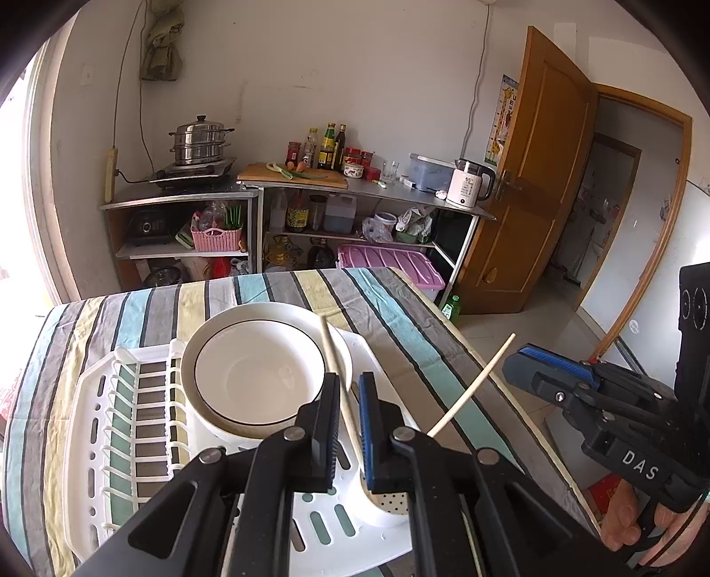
Query: Looking at this photo, is the spot at pixel column 528, row 137 or the spot at pixel column 473, row 129 farther from where the picture was taken?
Result: the spot at pixel column 473, row 129
Query: Work out how far the spot at pixel column 270, row 233 is from the spot at pixel column 347, row 474. Round it. Spell it out.
Result: four feet
Query: Which has the larger depth value, the spot at pixel column 539, row 375 or the spot at pixel column 270, row 233?
Result: the spot at pixel column 270, row 233
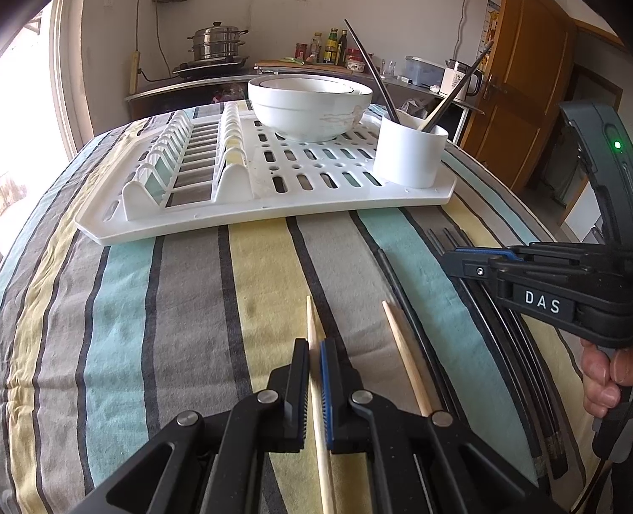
Query: Looking at this photo, is the spot at pixel column 429, row 432 or the spot at pixel column 140, row 176 farther from where the picture was taken?
Result: the spot at pixel column 140, row 176
Query: Work out how far the spot at pixel column 308, row 463 is from the spot at pixel column 497, row 141. Round it. Spell it out.
Result: six feet
Query: Which has the larger depth value, the spot at pixel column 308, row 463 or the spot at pixel column 497, row 141?
Result: the spot at pixel column 497, row 141
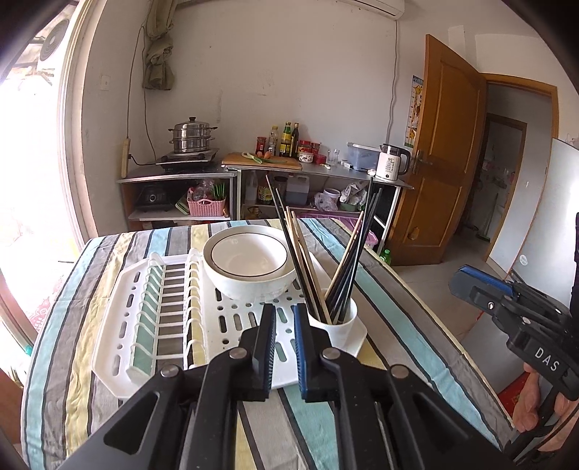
Query: Looking at this photo, is the spot at pixel column 147, row 166 or the spot at pixel column 280, row 384 farther from where the picture was taken?
Result: the spot at pixel column 147, row 166
Query: Work out how far the spot at pixel column 321, row 276 is from the spot at pixel column 147, row 166. Round it. Spell it out.
Result: five feet
Query: Which has the larger depth value, the spot at pixel column 321, row 276 or the spot at pixel column 351, row 92?
Result: the spot at pixel column 351, row 92
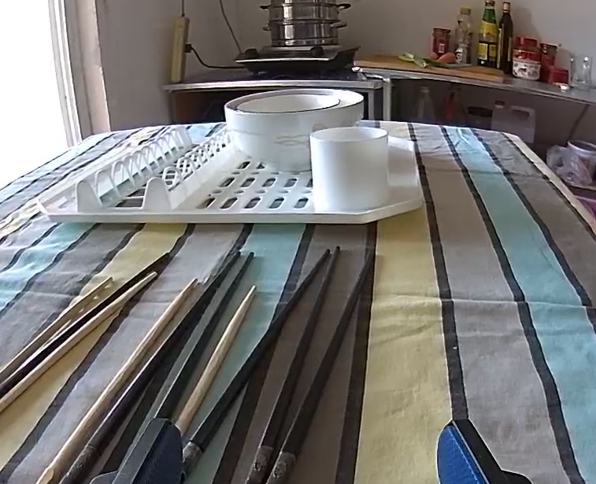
Query: Looking at this photo, is the spot at pixel column 153, row 9 or the spot at pixel column 321, row 237 farther from where the picture was taken?
Result: the spot at pixel column 153, row 9
Query: Work out how far the spot at pixel column 269, row 342 is from the spot at pixel column 443, row 18. Round it. Spell it out.
Result: six feet
Query: Which has the larger depth value, the spot at pixel column 209, row 482 or the spot at pixel column 122, row 115?
Result: the spot at pixel column 122, row 115
